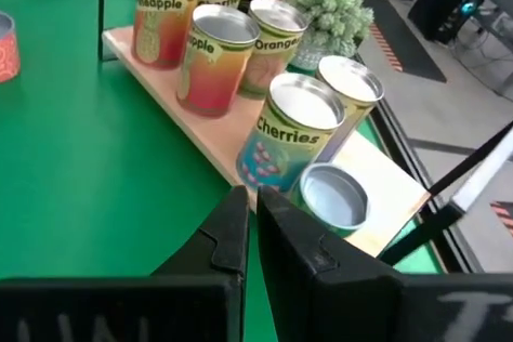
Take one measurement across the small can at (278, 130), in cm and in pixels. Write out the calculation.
Physical size ≈ 5.6 cm
Opposite edges: (257, 121), (319, 149)
Size in pixels = √((319 − 257)² + (149 − 121)²) = 68 px
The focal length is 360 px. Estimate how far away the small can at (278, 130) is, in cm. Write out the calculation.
Distance from the camera = focal length × physical size ÷ size in pixels = 360 × 5.6 ÷ 68 = 29.6 cm
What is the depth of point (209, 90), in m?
0.353
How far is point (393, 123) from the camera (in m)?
0.542
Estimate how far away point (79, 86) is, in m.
0.430
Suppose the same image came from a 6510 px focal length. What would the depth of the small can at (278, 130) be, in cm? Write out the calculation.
Distance from the camera = focal length × physical size ÷ size in pixels = 6510 × 5.6 ÷ 68 = 536.1 cm
